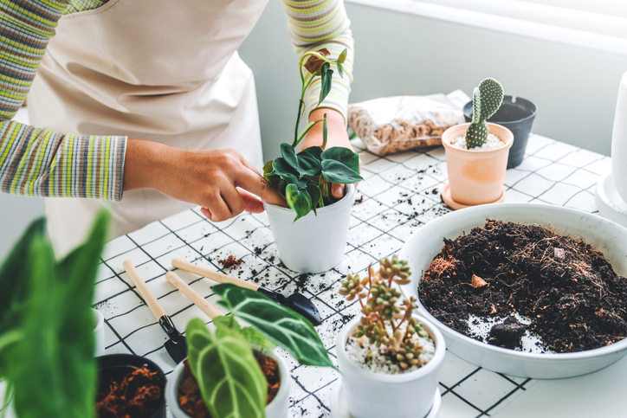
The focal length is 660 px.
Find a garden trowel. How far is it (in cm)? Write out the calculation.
Pixel: (279, 298)
Endpoints: (173, 260), (319, 313)
Apparent span = √((319 - 173)² + (313 - 260)²) = 155 px
Real span ≈ 18.0 cm
Depth = focal length · real span / apparent span = 660 · 18.0 / 155 = 76.6 cm
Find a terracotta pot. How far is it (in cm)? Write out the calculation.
Pixel: (476, 167)
Endpoints: (472, 205), (488, 123)
Apparent span = √((488 - 472)² + (205 - 123)²) = 84 px
Real span ≈ 11.8 cm
Depth = focal length · real span / apparent span = 660 · 11.8 / 84 = 92.7 cm
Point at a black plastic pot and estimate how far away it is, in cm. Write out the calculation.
Pixel: (512, 121)
Endpoints: (500, 105), (524, 156)
Apparent span = √((524 - 500)² + (156 - 105)²) = 56 px
Real span ≈ 9.0 cm
Depth = focal length · real span / apparent span = 660 · 9.0 / 56 = 106.1 cm
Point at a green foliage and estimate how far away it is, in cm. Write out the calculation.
Pixel: (312, 159)
Endpoints: (305, 215), (324, 48)
Apparent span = √((324 - 305)² + (215 - 48)²) = 168 px
Real span ≈ 19.5 cm
Depth = focal length · real span / apparent span = 660 · 19.5 / 168 = 76.6 cm
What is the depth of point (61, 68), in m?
0.972
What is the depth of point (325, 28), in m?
1.076
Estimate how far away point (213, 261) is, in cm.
87.7
